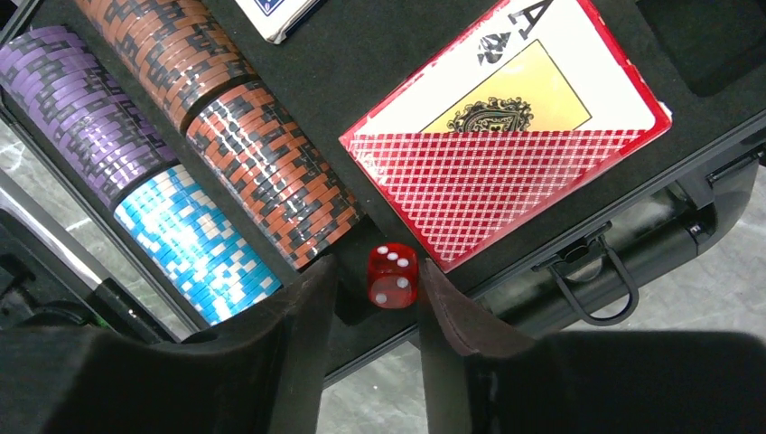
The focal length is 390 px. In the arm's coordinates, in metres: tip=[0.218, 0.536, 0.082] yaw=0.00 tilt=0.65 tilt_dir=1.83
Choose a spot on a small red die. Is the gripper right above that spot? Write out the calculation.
Small red die: at (392, 266)
Spot straight below the gripper: (375, 264)
Gap right in the picture ≈ 0.007 m
Gap up in the picture ≈ 0.001 m
Picture right, in the arm's axes = (cos(yaw), sin(yaw)) = (cos(0.00), sin(0.00)) = (1.000, 0.000)
Picture up, in the arm's axes = (-sin(yaw), cos(yaw)) = (0.000, 1.000)
Move = gap right × picture right + gap up × picture up = 0.007 × (1.000, 0.000) + 0.001 × (0.000, 1.000) = (0.007, 0.001) m
New position = tip + move = (0.218, 0.536) + (0.007, 0.001) = (0.225, 0.537) m
Length of the move = √(0.007² + 0.001²) = 0.007 m
Lined up (within 0.02 m)? 0.007 < 0.02, so yes
